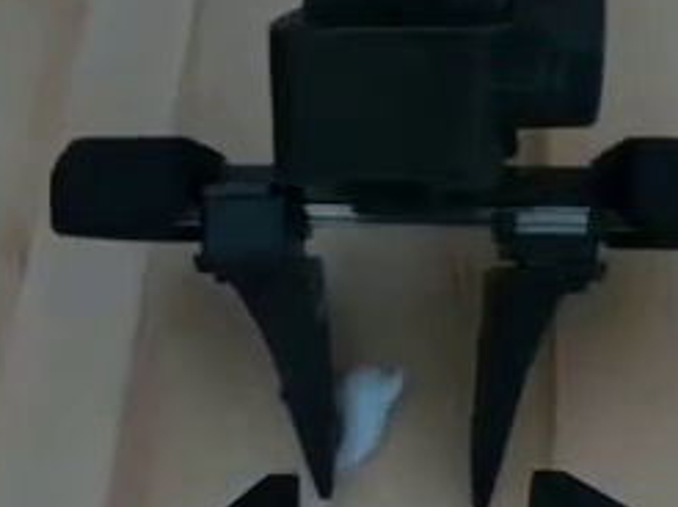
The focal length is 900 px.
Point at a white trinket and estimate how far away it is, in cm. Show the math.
Pixel: (370, 414)
Edges: (368, 457), (373, 366)
Span in pixels = √((373 − 368)² + (457 − 366)²) = 91 px
Physical span ≈ 2.9 cm
Depth = focal length × physical span ÷ span in pixels = 900 × 2.9 ÷ 91 = 28.7 cm
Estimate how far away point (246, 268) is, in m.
0.243
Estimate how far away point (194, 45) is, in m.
0.351
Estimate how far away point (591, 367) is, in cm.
27.6
